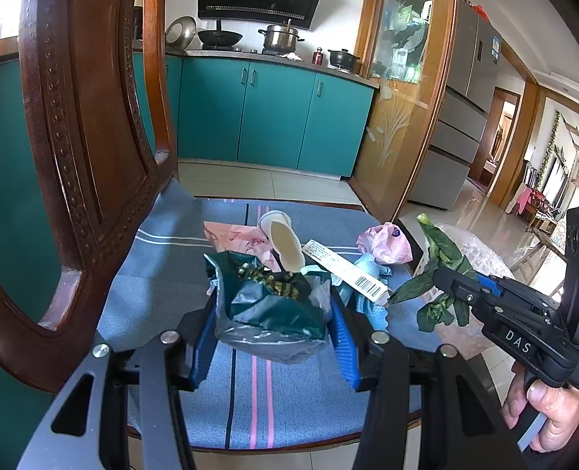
Pixel 478,233 is how far from pixel 275,89?
A. 26 feet B. 13 feet C. 7 feet D. 3 feet
C
Pixel 378,59 is how far from pixel 419,102? Roughly is fine.
2 feet.
Pixel 171,197 is how far from pixel 329,91?
A. 5 feet B. 7 feet
A
I'd like the distance from the camera to pixel 419,102.
A. 2 feet B. 3 feet
B
What is the depth value of pixel 478,233?
A. 1 foot B. 3 feet C. 12 feet D. 6 feet
D
